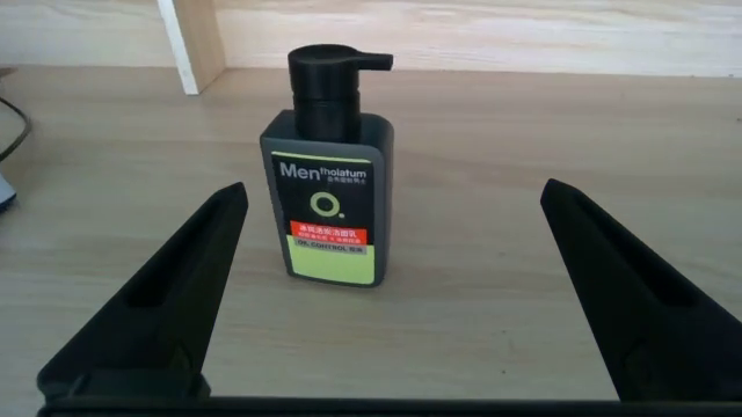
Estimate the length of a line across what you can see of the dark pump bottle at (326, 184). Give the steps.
True size ≈ 14.0 cm
Opposite edges: (326, 45), (326, 282)
Size in the image = 282 - 45 = 237 px
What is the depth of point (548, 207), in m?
0.118
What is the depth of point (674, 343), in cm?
6.9
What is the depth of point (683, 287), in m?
0.079
